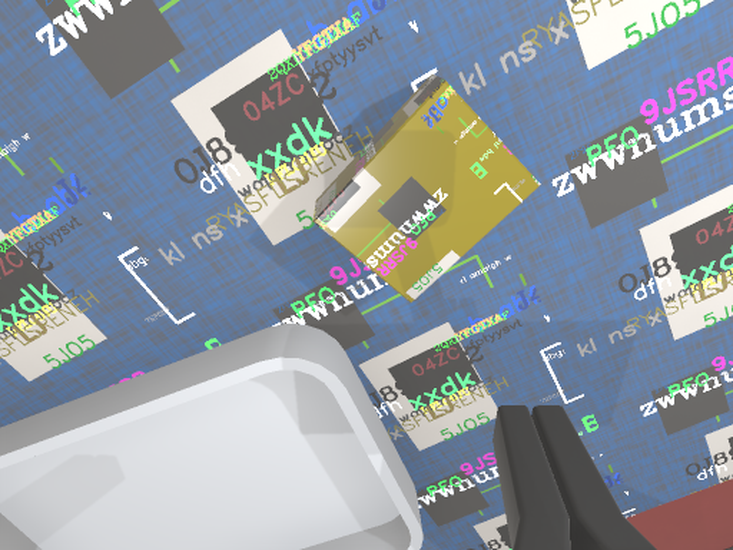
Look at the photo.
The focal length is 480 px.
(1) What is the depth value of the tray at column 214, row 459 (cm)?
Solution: 29.4 cm
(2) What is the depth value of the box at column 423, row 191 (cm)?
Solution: 19.6 cm
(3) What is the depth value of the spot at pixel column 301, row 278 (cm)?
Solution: 24.5 cm
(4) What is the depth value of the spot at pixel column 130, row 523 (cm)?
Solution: 31.6 cm
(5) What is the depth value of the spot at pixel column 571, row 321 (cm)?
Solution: 26.4 cm
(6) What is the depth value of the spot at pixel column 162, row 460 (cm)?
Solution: 29.3 cm
